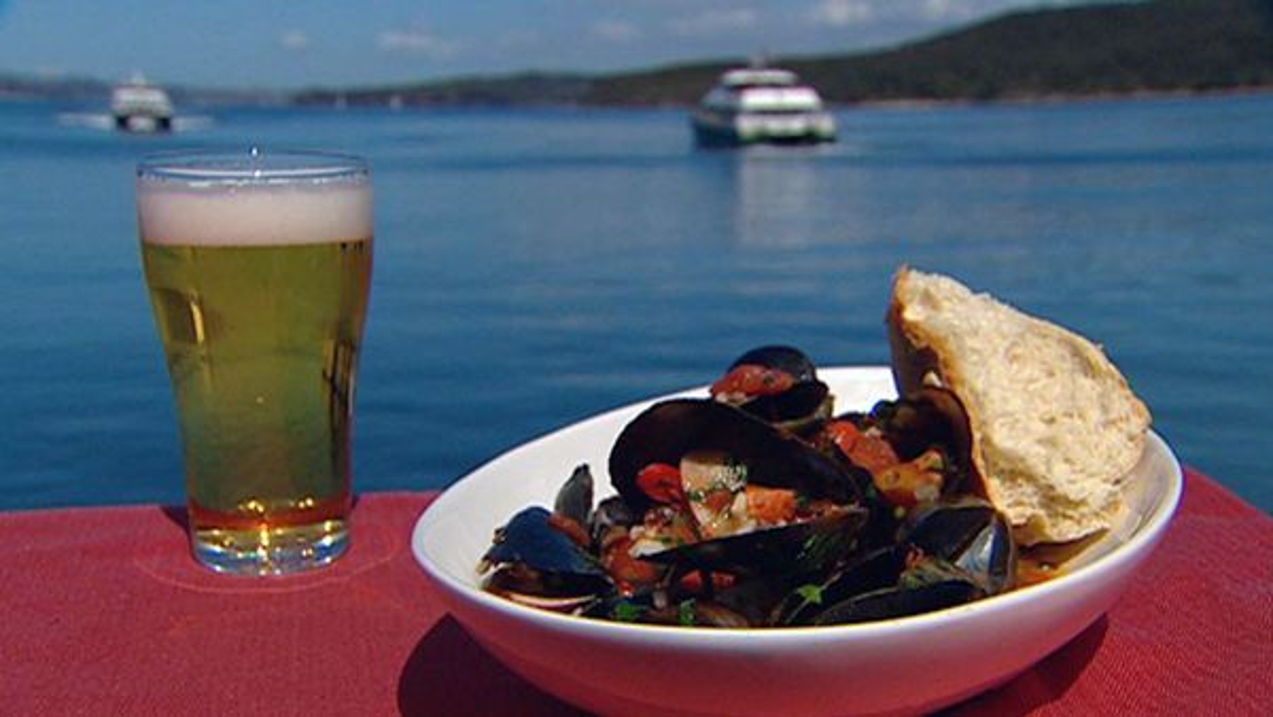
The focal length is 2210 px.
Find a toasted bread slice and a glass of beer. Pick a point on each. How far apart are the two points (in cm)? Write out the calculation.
Toasted bread slice: pixel (1023, 404), depth ≈ 68.7 cm
Glass of beer: pixel (262, 342), depth ≈ 74.2 cm
Offset across the image ≈ 24.6 cm
Depth offset = 74.2 - 68.7 = 5.5 cm
Total distance = √(offset across the image² + depth offset²) = √(24.6² + 5.5²) = 25.2 cm
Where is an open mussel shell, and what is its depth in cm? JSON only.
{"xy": [728, 438], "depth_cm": 64.3}
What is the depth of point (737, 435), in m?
0.641
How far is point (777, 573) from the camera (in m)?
0.592
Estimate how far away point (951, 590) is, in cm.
56.6
